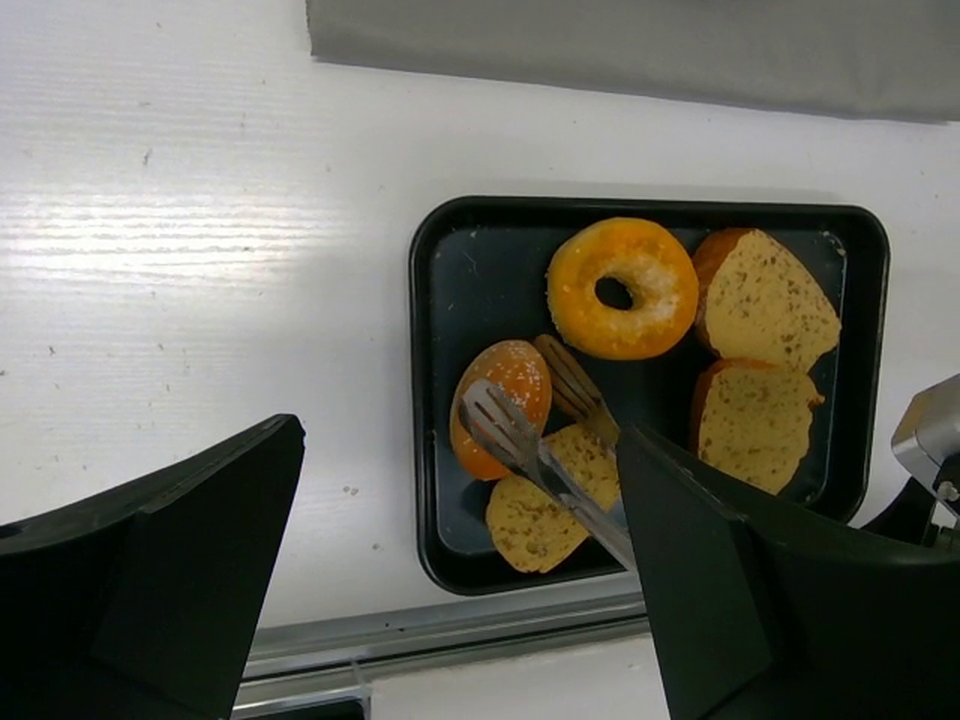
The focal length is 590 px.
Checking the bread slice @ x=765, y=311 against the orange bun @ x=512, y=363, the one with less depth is the orange bun.
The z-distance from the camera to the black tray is 35.2 cm.
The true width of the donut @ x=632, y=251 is 9.3 cm.
